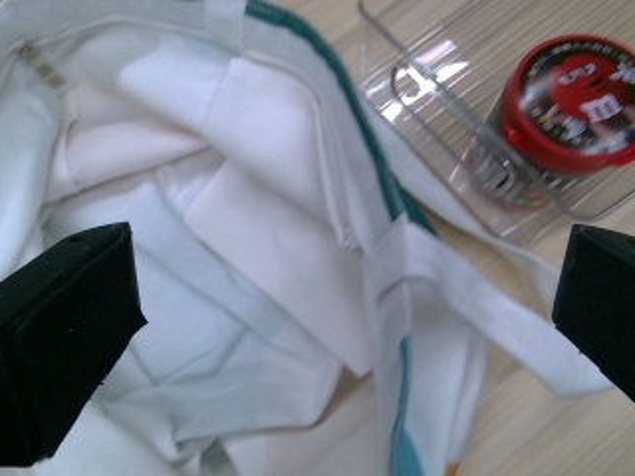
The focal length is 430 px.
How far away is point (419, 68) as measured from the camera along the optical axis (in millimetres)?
293

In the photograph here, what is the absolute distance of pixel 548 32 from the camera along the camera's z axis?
0.294 m

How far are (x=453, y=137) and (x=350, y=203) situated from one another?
11.8 centimetres

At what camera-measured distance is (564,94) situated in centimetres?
19.2

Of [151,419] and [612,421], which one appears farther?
[612,421]

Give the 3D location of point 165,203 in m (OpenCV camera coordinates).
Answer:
(-0.097, -0.022, 0.275)

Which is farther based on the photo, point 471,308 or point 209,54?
point 209,54

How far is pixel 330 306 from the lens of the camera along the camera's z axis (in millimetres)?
231

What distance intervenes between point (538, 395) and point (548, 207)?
111 mm

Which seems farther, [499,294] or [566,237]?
[566,237]

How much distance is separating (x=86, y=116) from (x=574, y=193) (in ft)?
1.033

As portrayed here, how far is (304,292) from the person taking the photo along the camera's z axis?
0.244 metres

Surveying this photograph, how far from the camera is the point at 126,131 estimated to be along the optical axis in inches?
10.50

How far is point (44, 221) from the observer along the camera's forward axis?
271 mm

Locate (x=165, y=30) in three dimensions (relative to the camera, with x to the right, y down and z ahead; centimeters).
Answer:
(-8.8, -12.0, 24.8)

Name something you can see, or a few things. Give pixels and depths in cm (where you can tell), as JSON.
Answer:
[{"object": "red lid", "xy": [582, 100], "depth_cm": 19.1}, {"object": "tote bag", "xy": [223, 248], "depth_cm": 26.5}, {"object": "clear tray", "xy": [451, 169]}]

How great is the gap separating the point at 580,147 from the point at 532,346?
0.089 metres

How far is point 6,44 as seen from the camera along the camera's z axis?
22.2 centimetres
